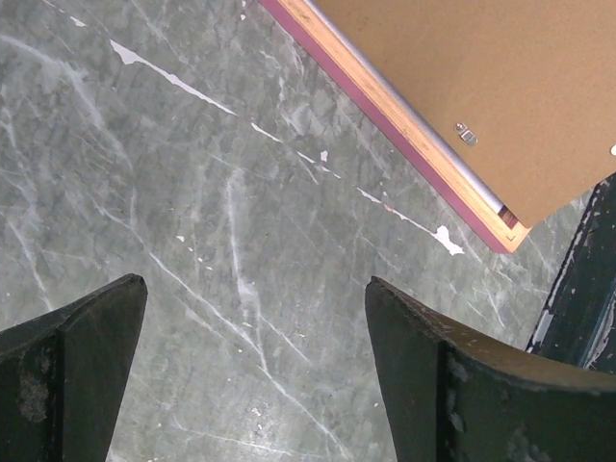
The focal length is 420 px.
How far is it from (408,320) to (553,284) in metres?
0.368

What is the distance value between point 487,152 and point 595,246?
16.7cm

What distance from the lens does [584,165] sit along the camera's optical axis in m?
0.336

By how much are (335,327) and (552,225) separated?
23.5 centimetres

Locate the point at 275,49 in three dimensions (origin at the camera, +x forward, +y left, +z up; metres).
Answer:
(0.321, 0.025, 0.140)

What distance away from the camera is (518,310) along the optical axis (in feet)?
1.302

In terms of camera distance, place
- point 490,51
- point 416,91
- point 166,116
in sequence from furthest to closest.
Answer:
point 416,91 → point 490,51 → point 166,116

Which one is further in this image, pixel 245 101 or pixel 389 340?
pixel 245 101

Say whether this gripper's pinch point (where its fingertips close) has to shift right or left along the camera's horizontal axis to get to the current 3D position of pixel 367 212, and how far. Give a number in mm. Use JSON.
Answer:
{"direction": "right", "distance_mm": 67}

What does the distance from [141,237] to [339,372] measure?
188mm

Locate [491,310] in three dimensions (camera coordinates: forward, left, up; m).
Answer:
(0.387, -0.163, -0.071)

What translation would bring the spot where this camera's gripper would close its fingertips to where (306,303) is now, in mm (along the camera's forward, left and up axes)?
(181, -18, -39)

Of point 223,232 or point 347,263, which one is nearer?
point 223,232

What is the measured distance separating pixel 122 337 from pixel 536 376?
107 millimetres

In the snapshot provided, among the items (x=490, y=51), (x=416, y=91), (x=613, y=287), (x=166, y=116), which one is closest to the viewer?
(x=166, y=116)

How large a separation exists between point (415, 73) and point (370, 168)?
8.2 cm

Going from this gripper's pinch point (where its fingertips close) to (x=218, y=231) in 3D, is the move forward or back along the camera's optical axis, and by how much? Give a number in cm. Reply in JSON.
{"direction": "forward", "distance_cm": 15.8}

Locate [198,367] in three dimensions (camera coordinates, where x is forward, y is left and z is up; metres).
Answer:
(0.302, 0.081, -0.101)

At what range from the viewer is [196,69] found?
11.85 inches

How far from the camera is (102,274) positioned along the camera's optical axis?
280 mm

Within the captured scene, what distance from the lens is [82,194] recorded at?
10.84 inches

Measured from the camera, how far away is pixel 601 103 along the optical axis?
0.309m

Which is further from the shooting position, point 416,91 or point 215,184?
point 416,91

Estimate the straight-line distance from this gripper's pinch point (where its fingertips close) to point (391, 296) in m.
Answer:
0.050

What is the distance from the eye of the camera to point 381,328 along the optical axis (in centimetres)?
12.9

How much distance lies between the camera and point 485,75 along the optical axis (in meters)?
0.326

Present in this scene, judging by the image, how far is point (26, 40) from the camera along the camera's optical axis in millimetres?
263
